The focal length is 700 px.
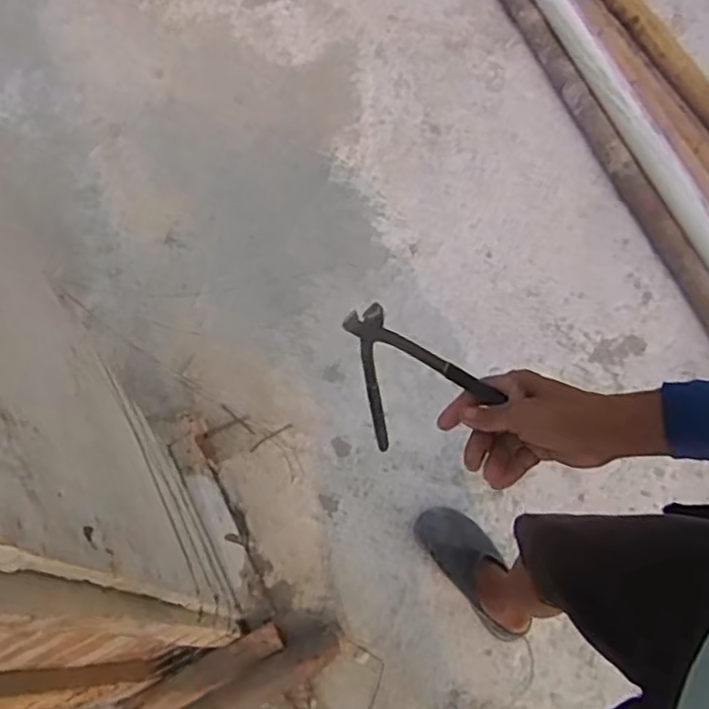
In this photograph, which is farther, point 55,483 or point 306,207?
point 306,207

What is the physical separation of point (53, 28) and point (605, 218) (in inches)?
56.03

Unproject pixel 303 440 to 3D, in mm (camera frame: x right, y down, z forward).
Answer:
(-102, 171, 1396)

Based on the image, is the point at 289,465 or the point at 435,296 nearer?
the point at 289,465

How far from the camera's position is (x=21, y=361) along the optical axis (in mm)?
394

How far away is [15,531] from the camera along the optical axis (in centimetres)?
27.1

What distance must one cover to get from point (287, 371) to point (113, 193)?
1.897 feet

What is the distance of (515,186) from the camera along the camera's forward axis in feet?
5.37

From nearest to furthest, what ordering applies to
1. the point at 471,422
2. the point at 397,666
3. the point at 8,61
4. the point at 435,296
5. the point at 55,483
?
the point at 55,483, the point at 471,422, the point at 397,666, the point at 435,296, the point at 8,61

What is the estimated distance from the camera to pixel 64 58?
1719 millimetres

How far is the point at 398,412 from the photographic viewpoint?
141.8 cm

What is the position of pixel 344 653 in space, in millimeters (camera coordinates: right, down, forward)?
(-17, 526, 1228)

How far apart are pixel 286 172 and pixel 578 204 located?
679 mm

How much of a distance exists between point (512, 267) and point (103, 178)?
37.27 inches

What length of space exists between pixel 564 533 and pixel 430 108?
123.8 centimetres

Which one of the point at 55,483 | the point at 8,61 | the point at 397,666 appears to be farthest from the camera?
the point at 8,61

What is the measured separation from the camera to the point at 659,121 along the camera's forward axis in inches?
64.78

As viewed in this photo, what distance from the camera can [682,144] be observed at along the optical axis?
1622 millimetres

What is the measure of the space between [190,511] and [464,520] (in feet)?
1.66

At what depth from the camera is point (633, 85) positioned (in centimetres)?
166.2

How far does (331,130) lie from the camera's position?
5.503ft

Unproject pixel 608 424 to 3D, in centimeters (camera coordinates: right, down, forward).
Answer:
(19.7, 5.4, 54.1)

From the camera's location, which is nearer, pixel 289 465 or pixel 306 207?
pixel 289 465
